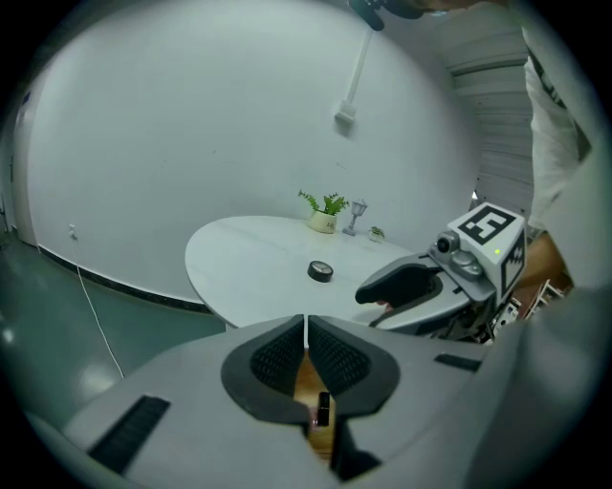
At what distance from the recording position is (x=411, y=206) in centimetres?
88.4

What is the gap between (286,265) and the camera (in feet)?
0.923

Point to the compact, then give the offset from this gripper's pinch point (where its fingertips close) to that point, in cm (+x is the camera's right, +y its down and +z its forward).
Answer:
(319, 270), offset (1.8, -0.5, 15.4)

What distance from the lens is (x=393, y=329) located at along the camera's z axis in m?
0.104

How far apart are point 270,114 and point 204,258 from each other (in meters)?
0.662

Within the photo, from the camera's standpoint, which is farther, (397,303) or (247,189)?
(247,189)

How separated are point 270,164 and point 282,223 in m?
0.283

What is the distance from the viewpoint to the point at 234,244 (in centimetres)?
29.5

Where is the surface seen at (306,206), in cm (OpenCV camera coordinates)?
(0.2, -19.0, 70.6)

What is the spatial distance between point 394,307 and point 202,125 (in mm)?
875

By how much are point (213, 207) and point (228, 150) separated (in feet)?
0.877

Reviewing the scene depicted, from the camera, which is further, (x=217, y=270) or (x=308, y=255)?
(x=308, y=255)

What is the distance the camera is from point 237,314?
0.148 m

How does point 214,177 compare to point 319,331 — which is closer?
point 319,331

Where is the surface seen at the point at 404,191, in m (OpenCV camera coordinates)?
(0.650, -0.354, 0.820)

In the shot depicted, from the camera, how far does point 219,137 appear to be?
48.3cm

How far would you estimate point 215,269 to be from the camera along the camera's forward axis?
0.205 meters

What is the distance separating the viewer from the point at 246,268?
23.4 cm
